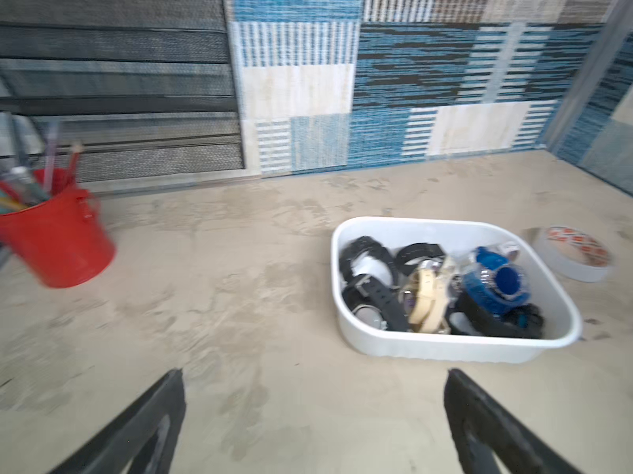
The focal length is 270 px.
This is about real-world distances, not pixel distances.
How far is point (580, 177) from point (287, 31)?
2.265ft

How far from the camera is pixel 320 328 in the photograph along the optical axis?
12.48 inches

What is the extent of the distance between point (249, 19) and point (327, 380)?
50.2 centimetres

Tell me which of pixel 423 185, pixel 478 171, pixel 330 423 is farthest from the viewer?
pixel 478 171

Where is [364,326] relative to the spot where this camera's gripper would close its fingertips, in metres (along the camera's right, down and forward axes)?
(0.045, 0.030, 0.152)

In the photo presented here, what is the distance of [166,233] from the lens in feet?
1.393

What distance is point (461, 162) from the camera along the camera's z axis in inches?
24.35

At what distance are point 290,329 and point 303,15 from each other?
462mm

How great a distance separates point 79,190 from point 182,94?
219 millimetres

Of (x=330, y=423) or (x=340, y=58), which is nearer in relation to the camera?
(x=330, y=423)

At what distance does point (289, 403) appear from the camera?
10.31 inches

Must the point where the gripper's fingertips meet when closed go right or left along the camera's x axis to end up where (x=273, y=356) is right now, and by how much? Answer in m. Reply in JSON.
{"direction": "left", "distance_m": 0.047}

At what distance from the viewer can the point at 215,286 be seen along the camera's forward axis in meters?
0.354

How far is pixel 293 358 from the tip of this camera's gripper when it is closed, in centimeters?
21.1

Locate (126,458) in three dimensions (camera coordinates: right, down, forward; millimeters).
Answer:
(-48, 52, 68)

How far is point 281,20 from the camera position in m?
0.429

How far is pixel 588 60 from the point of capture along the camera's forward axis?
60.5 centimetres

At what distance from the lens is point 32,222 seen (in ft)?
0.961

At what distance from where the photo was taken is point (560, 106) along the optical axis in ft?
2.179

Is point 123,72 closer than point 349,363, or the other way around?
point 349,363

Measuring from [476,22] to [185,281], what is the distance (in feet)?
2.197

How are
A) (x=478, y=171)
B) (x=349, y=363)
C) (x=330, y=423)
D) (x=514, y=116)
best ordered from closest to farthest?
(x=330, y=423) → (x=349, y=363) → (x=478, y=171) → (x=514, y=116)

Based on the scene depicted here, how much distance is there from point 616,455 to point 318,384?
27.0 cm

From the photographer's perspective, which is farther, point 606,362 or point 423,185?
point 423,185

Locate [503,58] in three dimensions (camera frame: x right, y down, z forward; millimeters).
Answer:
(397, -357, 555)

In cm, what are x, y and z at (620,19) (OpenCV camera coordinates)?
(64.5, -43.2, 55.3)

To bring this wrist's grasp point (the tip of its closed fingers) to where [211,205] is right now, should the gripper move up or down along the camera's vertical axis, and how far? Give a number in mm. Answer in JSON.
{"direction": "up", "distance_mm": 100}
